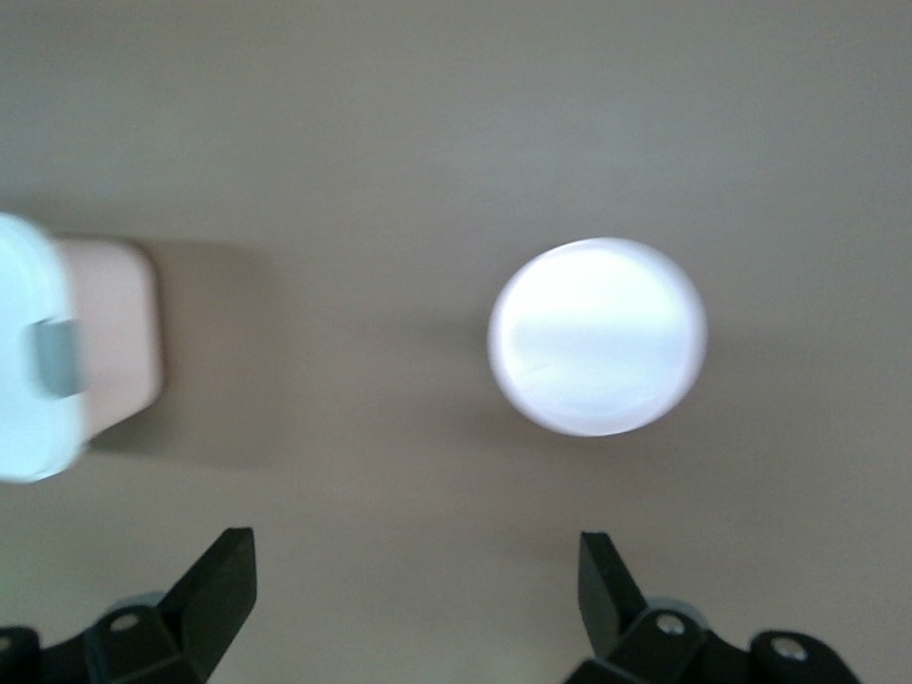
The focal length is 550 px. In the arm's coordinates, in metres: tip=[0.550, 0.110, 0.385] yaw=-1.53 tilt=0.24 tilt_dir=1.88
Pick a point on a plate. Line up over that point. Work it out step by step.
Plate: at (600, 335)
Where the gripper would land: (535, 336)
Offset right in the image ~ 0.061 m
Offset up in the image ~ 0.002 m
Image right, in the arm's axes = (cos(yaw), sin(yaw)) = (cos(-1.53), sin(-1.53)) = (0.041, -0.999)
Image up, in the arm's axes = (-sin(yaw), cos(yaw)) = (0.999, 0.041)
Move = offset right * image right + offset up * image up = 0.061 * (0.041, -0.999) + 0.002 * (0.999, 0.041) = (0.004, -0.061) m
Goal = tip + move = (0.550, 0.110) + (0.004, -0.061) = (0.554, 0.049) m
Distance to move = sqrt(0.004**2 + (-0.061)**2) = 0.061 m
Lined up before moving (within 0.02 m)? 0.061 >= 0.02, so no
